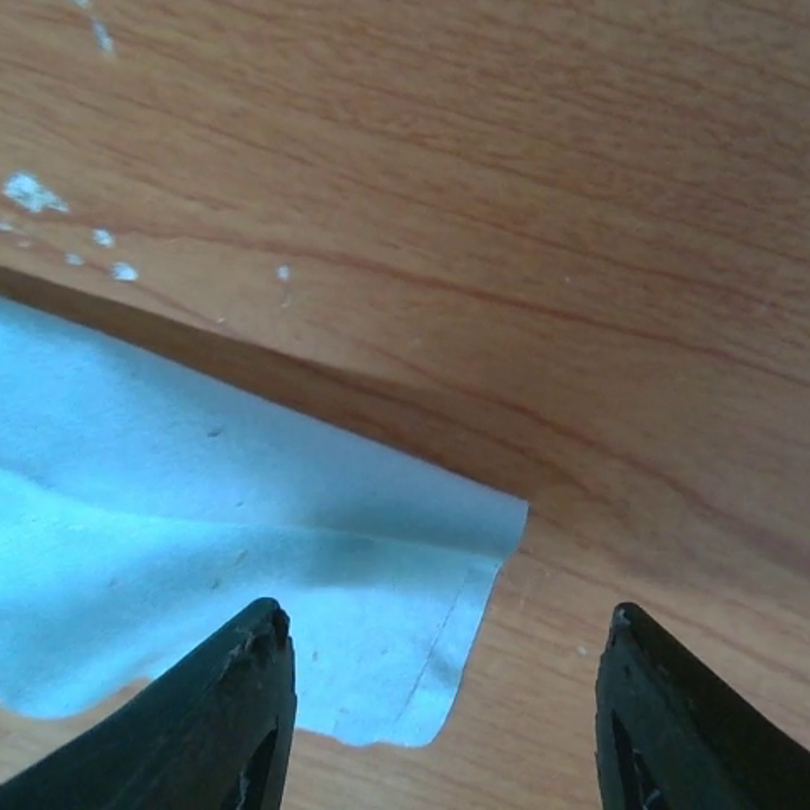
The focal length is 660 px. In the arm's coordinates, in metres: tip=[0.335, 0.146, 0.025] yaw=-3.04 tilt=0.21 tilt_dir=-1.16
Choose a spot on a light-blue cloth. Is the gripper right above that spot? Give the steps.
Light-blue cloth: pixel (102, 498)
Going straight down, the gripper lands at: (451, 580)
Offset right in the picture ≈ -0.053 m
Offset up in the picture ≈ 0.016 m
Picture right, in the arm's axes = (cos(yaw), sin(yaw)) = (cos(-3.04), sin(-3.04)) = (-0.995, -0.101)
Picture up, in the arm's axes = (-sin(yaw), cos(yaw)) = (0.101, -0.995)
Move = offset right × picture right + offset up × picture up = -0.053 × (-0.995, -0.101) + 0.016 × (0.101, -0.995) = (0.054, -0.011) m
New position = tip + move = (0.335, 0.146) + (0.054, -0.011) = (0.389, 0.135) m
Length of the move = √(0.054² + (-0.011)²) = 0.055 m
Lined up (within 0.02 m)? 0.055 ≥ 0.02, so no
